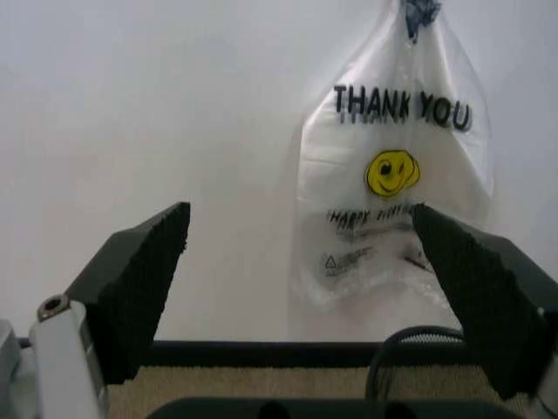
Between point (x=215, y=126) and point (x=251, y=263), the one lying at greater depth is point (x=251, y=263).
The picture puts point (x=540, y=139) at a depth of 502 mm.
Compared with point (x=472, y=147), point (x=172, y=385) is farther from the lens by 100 mm.
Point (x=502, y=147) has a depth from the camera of 498 mm.
